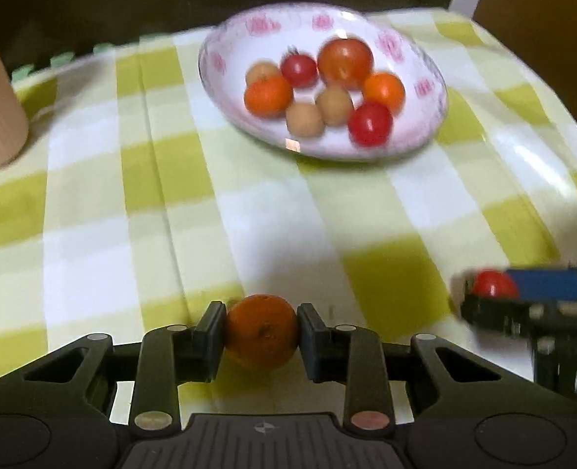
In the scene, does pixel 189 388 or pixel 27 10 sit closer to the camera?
pixel 189 388

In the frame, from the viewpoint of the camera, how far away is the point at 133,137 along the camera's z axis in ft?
0.777

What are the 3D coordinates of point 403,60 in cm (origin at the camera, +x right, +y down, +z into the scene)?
(10.0, -14.6, 27.8)

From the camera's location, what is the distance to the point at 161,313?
7.10 inches

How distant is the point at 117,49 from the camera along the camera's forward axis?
0.286 metres

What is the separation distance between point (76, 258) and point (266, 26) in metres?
0.240

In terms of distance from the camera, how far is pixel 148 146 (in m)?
0.235

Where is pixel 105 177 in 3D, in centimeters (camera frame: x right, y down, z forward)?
(-11.9, -3.7, 21.8)

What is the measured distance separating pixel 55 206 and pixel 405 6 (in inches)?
15.55

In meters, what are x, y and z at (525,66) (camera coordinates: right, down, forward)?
(0.272, -0.186, 0.322)

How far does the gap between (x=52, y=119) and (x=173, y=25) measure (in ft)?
0.482

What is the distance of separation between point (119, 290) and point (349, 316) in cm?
12.5

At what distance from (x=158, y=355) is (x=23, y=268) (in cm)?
15.4

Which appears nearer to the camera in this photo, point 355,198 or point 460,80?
point 355,198

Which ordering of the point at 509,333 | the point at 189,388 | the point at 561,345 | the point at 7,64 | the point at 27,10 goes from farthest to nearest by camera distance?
the point at 7,64 → the point at 27,10 → the point at 189,388 → the point at 509,333 → the point at 561,345

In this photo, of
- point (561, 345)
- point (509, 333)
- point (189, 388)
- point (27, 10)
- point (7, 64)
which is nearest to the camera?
point (561, 345)

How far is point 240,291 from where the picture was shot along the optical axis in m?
0.193

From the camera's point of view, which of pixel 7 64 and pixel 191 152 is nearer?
pixel 191 152

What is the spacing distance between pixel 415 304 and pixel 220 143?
6.33 inches

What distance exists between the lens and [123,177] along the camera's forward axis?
0.721ft

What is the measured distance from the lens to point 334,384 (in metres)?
0.173

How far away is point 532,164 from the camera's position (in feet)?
0.845

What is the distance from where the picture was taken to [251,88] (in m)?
0.226
